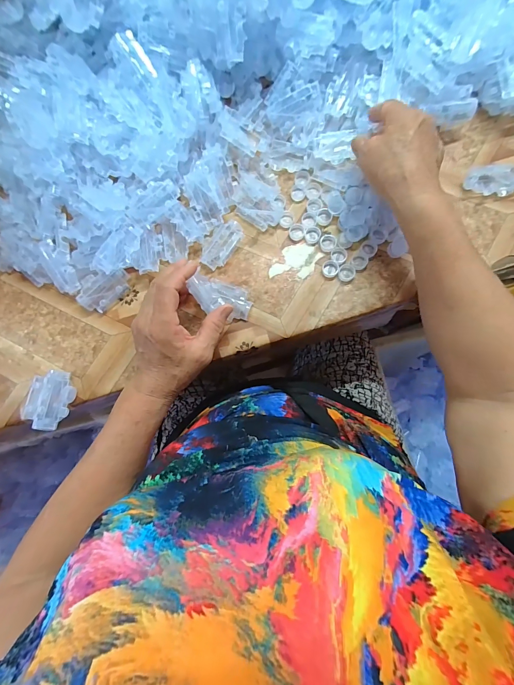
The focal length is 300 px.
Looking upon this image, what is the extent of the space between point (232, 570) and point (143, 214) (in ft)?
1.242

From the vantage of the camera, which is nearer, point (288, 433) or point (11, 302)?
point (288, 433)

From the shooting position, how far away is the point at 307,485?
20.9cm

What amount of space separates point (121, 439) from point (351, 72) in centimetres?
53.2

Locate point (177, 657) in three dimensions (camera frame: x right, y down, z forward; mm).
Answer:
(-39, 154, 146)

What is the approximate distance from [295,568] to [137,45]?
53.3cm

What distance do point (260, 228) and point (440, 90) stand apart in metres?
0.270

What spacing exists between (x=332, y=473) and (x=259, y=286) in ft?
0.798

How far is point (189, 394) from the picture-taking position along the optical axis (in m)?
0.535

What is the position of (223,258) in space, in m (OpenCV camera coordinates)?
(-0.042, -0.107, 0.378)

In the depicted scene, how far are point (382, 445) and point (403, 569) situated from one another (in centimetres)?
20.4

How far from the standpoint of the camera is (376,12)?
36.0 cm

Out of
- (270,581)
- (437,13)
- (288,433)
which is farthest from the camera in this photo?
(437,13)

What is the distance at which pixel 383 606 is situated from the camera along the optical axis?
0.156 meters

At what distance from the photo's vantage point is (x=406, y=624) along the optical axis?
149 mm

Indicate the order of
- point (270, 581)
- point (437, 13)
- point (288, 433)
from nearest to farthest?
point (270, 581) → point (288, 433) → point (437, 13)

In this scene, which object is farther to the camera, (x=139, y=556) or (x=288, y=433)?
(x=288, y=433)

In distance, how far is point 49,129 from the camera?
13.65 inches

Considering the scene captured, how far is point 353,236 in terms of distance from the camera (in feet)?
1.238

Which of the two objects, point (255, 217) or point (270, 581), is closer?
point (270, 581)

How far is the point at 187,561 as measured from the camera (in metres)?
0.182

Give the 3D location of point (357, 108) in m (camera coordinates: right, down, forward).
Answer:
(0.132, -0.308, 0.393)

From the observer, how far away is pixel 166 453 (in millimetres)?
305
